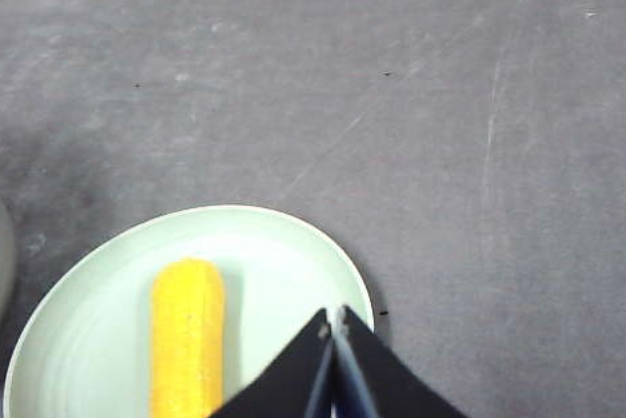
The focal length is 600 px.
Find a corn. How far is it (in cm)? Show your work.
Pixel: (186, 394)
Edges: (153, 348), (221, 349)
Apparent span = √((221 - 153)² + (349 - 348)²) = 68 px
Actual span ≈ 3.5 cm
Distance from the camera = focal length · actual span / apparent span = 600 · 3.5 / 68 = 30.9 cm
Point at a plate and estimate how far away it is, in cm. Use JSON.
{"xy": [76, 382], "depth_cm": 34.4}
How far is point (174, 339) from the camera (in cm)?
31.6
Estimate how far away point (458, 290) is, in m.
0.372
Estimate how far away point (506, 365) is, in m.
0.335
